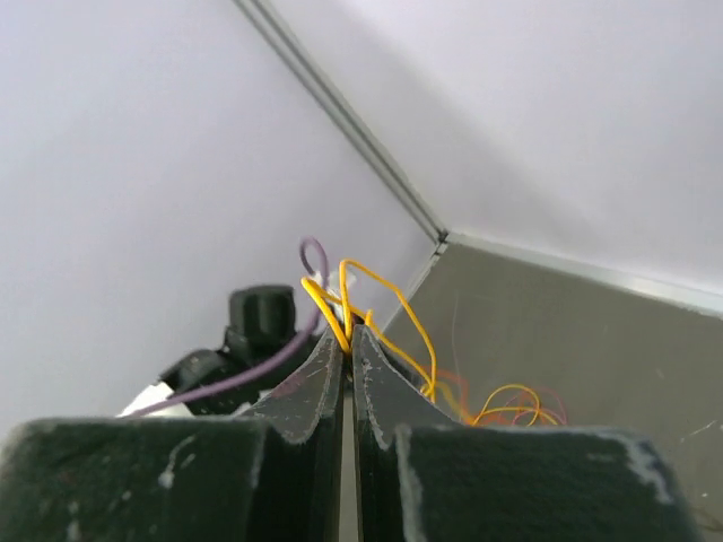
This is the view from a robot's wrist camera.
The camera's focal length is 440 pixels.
Prompt: From where this photo was taken, how far away is the spot at <651, 523>? No need to be exact.
Response: 3 centimetres

Prompt: Distance of the spot at <655, 221> relative to the spot at <308, 298>? No need to be exact.
Response: 54 centimetres

Prompt: What's the 3D distance the spot at <651, 523> to the spot at <534, 73>? No need to be exact.
Response: 49 centimetres

Prompt: What depth does the camera see the spot at <287, 356> at? No need to be exact.
Response: 48 centimetres

Prompt: The spot at <655, 221> and the spot at <684, 143>: which of them is farther from the lens?
Response: the spot at <655, 221>

Prompt: Report the depth value at the spot at <534, 73>. No need to be exact.
Response: 44 centimetres

Prompt: Judging by depth only, is the spot at <144, 79> nearer to the viewer than the spot at <308, 298>? Answer yes or no.
Response: yes

